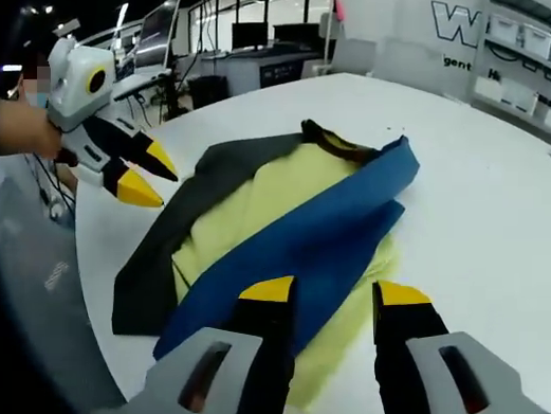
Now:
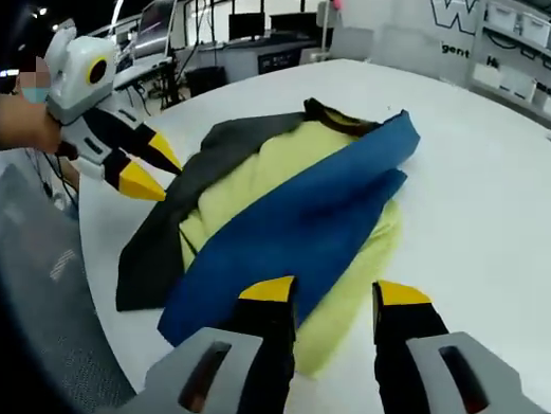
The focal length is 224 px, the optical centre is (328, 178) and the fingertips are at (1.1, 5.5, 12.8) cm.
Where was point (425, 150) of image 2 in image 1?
[424, 178]
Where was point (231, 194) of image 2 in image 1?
[225, 224]
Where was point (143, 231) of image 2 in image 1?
[138, 255]
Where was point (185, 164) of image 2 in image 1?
[179, 187]
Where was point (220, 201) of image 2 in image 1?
[214, 231]
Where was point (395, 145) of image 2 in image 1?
[393, 175]
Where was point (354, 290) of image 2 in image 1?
[348, 327]
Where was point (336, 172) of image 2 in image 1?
[334, 203]
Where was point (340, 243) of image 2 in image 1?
[333, 280]
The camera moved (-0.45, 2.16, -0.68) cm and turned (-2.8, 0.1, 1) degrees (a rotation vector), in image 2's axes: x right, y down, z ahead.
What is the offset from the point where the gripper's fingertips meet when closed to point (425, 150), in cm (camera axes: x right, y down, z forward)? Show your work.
Match in image 1: (424, 178)
Lens distortion: too large to triangulate
Estimated depth ~ 33.1 cm
Right of the camera ~ 15.5 cm
Down from the camera ~ -4.3 cm
Offset = (right, down, depth) - fingertips = (15.5, -4.3, 33.1) - (1.1, 5.5, 12.8) = (14.4, -9.8, 20.3) cm
Between the fingers? no
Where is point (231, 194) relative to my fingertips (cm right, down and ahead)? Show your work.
Match in image 1: (225, 224)
Lens distortion: too large to triangulate
Estimated depth ~ 21.8 cm
Right of the camera ~ -10.2 cm
Down from the camera ~ 1.7 cm
Offset = (right, down, depth) - fingertips = (-10.2, 1.7, 21.8) - (1.1, 5.5, 12.8) = (-11.3, -3.8, 9.0) cm
Between the fingers? no
